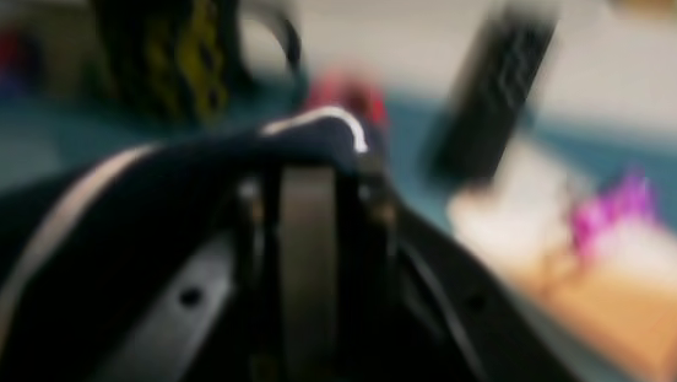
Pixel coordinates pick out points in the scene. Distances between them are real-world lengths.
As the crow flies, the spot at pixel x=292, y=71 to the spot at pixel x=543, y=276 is 20.1 cm.
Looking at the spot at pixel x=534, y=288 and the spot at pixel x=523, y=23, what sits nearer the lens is the spot at pixel x=534, y=288.
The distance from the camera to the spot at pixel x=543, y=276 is 37.4 cm.
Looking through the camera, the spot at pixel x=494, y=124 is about 42.8 cm away.
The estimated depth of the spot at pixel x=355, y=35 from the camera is 48.1 cm.
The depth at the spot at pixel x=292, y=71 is 43.8 cm.
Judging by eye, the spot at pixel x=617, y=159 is 42.4 cm from the camera.
